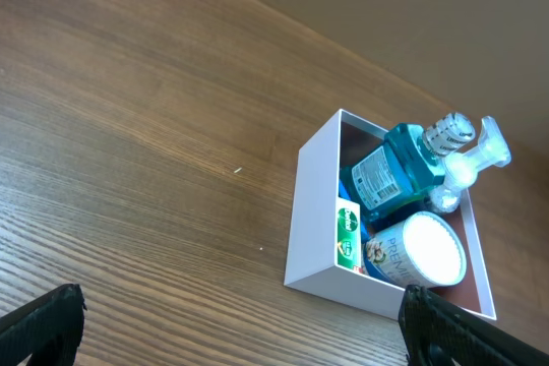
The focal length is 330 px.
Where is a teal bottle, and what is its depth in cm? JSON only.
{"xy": [390, 179], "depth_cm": 35.6}
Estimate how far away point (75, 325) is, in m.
0.091
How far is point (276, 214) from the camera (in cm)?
39.1
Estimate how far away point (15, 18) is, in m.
0.377
